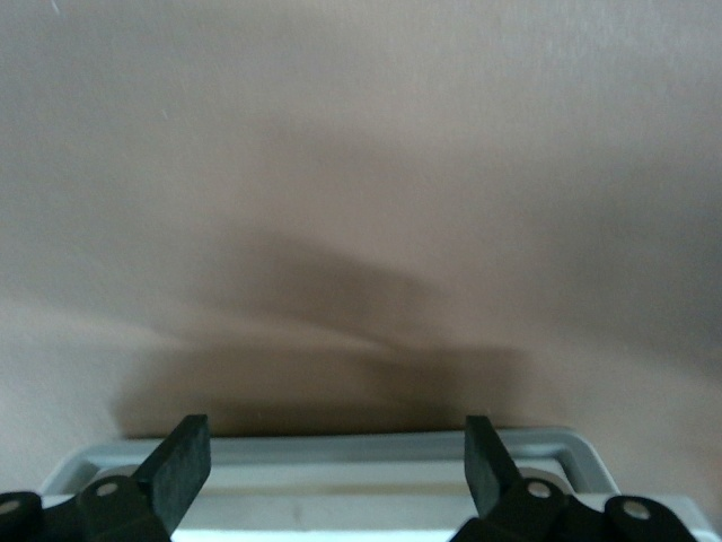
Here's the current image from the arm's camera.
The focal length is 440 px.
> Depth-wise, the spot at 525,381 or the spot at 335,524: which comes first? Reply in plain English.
The spot at 335,524 is in front.
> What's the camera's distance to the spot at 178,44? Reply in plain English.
Depth: 15.5 cm.
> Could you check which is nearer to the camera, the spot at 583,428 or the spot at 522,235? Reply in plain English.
The spot at 522,235 sits closer.
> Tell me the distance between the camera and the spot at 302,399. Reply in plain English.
23.4 cm, roughly.
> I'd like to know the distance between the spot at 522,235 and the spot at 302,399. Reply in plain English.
The distance is about 13.9 cm.
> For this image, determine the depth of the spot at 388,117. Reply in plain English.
I'd estimate 16.4 cm.
